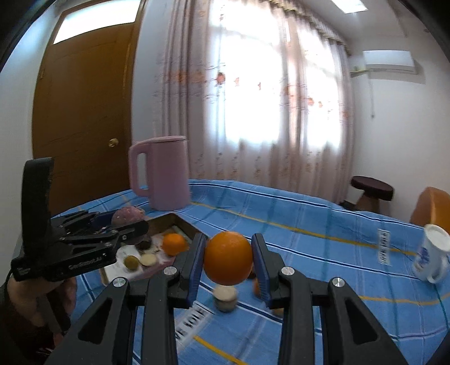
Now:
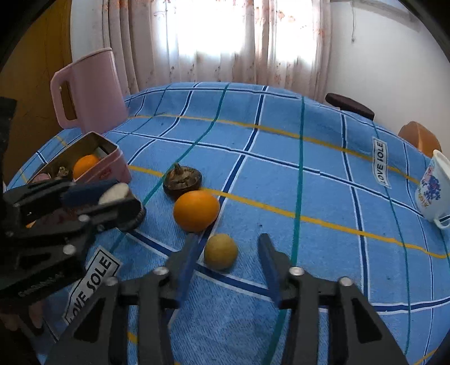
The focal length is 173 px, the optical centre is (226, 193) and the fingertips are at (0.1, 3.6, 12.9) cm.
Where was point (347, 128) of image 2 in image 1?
[359, 226]
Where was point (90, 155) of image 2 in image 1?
[176, 234]
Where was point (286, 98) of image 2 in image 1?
[318, 207]
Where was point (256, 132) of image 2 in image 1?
[297, 234]
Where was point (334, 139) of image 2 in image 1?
[350, 236]
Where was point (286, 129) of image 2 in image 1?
[317, 231]
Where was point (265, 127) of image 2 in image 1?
[303, 230]
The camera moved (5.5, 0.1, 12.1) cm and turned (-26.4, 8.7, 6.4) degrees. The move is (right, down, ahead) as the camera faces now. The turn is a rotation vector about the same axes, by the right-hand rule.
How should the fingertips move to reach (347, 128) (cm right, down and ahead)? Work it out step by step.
Match in image 1: (359, 226)
Lens distortion: too large to triangulate
Estimated depth: about 22.5 cm
Right of the camera: about 20.4 cm
Down from the camera: about -11.0 cm
Offset = (right, down, depth) - fingertips = (20.4, -11.0, 22.5) - (0.1, 3.6, 12.9) = (20.3, -14.6, 9.6) cm
If I closed now, would that point be between the fingertips? no
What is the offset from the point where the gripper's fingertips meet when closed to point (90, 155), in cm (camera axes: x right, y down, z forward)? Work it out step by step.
Match in image 1: (176, 234)
Lens distortion: too large to triangulate
Estimated depth: about 18.7 cm
Right of the camera: about -19.7 cm
Down from the camera: about -5.4 cm
Offset = (right, down, depth) - fingertips = (-19.7, -5.4, 18.7) - (0.1, 3.6, 12.9) = (-19.8, -9.0, 5.8) cm
If I closed now, would that point be between the fingertips? no
